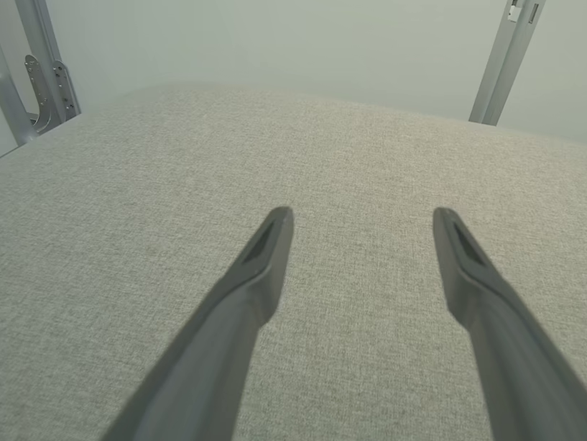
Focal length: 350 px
| the spot at pixel (465, 301) camera distance | 8.0cm |
| more distant: the spot at pixel (211, 127) or the spot at pixel (502, 337) | the spot at pixel (211, 127) |
| the spot at pixel (175, 419) depth | 6.1cm |
| more remote of the spot at pixel (3, 323) and the spot at pixel (488, 289) | the spot at pixel (3, 323) |
| the spot at pixel (401, 324) camera range | 19.0cm |
| the spot at pixel (211, 127) to the spot at pixel (175, 419) straight line | 32.1cm |
